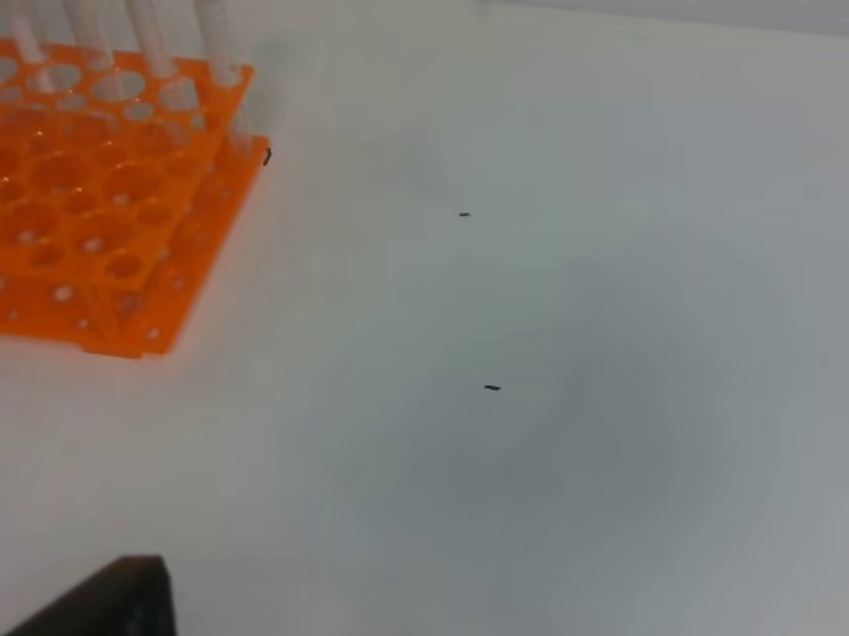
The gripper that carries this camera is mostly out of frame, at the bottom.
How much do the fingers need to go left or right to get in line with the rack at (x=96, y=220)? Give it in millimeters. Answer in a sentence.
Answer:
Lining my fingers up with the rack at (x=96, y=220) takes a sideways move of 185 mm left.
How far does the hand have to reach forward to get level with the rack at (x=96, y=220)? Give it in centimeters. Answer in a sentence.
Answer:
Measured along the approach axis, the fingertips are short of the rack at (x=96, y=220) by 32.9 cm.
